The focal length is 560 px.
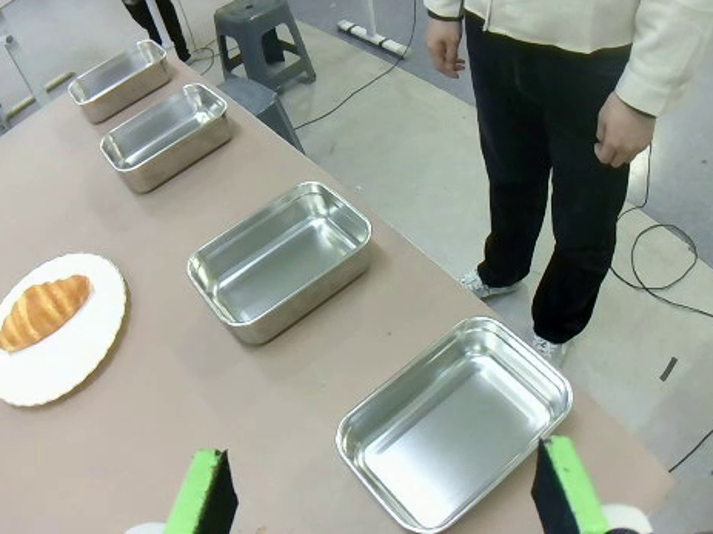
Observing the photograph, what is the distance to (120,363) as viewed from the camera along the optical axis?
0.584 meters

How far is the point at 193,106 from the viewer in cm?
82.6

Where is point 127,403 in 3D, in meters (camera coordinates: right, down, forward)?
(-0.248, 0.145, 0.552)

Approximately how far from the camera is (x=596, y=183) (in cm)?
97.3

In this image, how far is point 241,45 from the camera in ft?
7.170

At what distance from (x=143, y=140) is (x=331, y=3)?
8.327ft

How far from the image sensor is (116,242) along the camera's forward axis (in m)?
0.708

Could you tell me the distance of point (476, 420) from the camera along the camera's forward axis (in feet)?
1.594

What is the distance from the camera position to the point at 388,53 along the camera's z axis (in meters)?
2.581

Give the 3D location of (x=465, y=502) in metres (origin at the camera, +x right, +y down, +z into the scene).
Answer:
(0.093, 0.197, 0.432)

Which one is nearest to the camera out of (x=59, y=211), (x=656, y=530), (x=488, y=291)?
(x=59, y=211)

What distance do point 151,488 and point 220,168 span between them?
451 mm

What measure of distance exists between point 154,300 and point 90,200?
0.843 feet

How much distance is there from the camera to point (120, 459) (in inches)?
20.14

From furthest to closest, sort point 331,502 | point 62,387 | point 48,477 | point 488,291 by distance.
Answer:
point 488,291
point 62,387
point 48,477
point 331,502

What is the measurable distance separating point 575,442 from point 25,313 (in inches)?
25.19

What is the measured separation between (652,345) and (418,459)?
125.0 cm

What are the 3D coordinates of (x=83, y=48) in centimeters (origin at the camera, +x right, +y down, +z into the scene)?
(-175.6, -144.6, 312.7)

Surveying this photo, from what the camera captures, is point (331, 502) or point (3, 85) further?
point (3, 85)

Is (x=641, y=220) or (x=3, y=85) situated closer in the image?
(x=641, y=220)

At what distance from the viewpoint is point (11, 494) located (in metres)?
0.499

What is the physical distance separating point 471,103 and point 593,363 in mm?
1272
